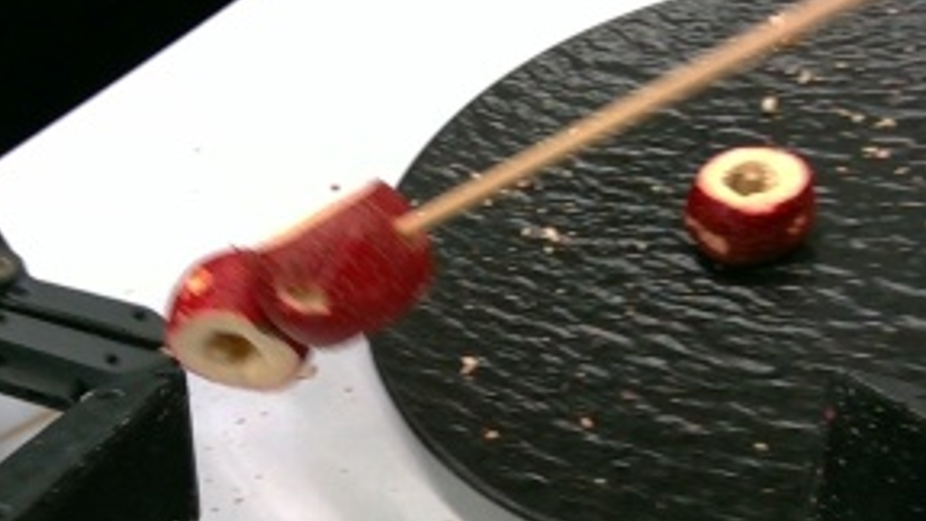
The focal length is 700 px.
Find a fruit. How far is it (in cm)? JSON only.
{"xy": [753, 197], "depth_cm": 17.2}
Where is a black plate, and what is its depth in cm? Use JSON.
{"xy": [625, 422], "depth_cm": 16.3}
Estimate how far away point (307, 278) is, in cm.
11.3
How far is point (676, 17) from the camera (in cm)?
24.3
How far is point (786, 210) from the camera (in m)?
0.170
